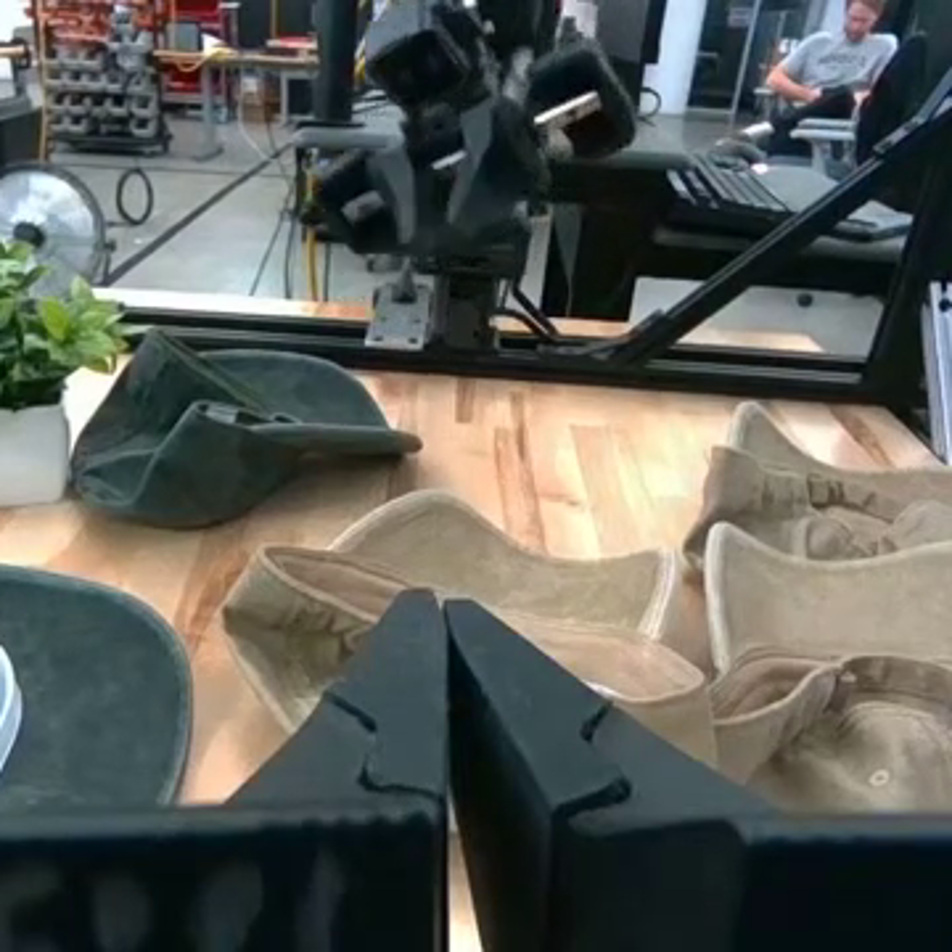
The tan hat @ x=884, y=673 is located 327 mm from the end effector's fingertips.
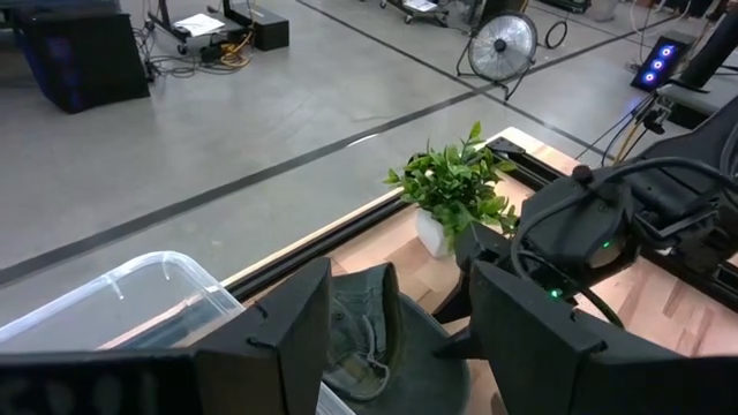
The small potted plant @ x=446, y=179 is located 363 mm from the end effector's fingertips.
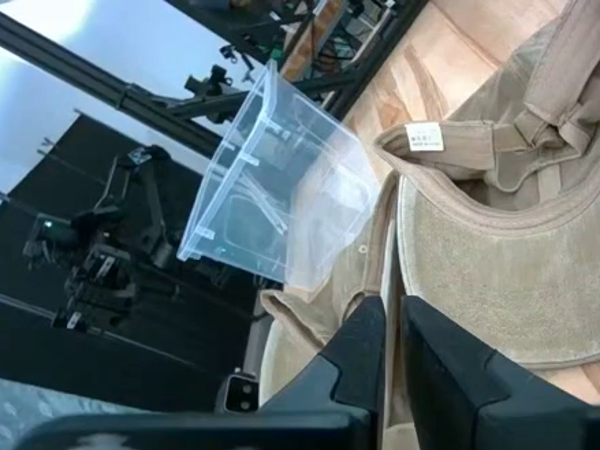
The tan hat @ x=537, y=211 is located 189 mm from the end effector's fingertips.
